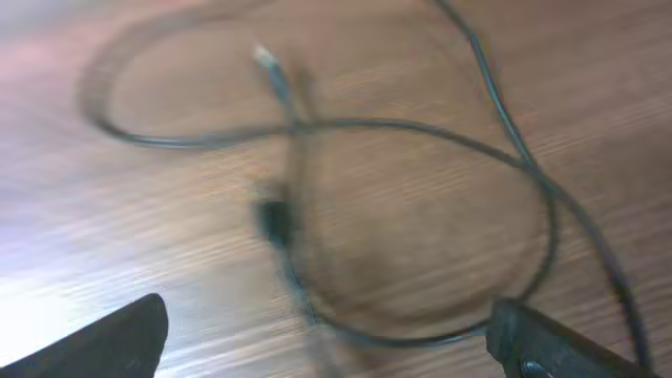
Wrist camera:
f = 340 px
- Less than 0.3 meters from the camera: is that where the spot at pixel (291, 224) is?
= yes
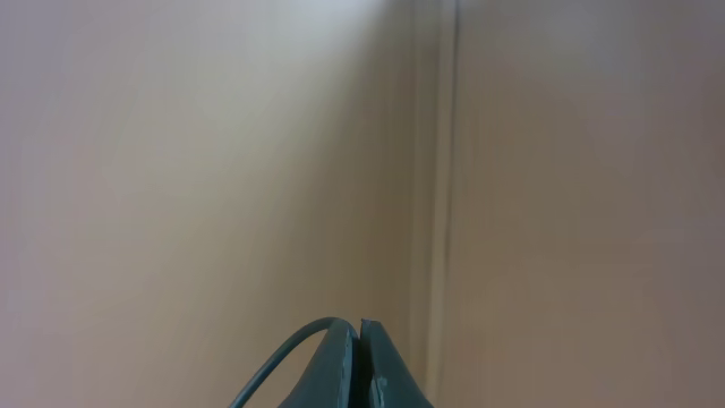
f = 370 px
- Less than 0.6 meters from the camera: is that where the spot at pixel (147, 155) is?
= yes
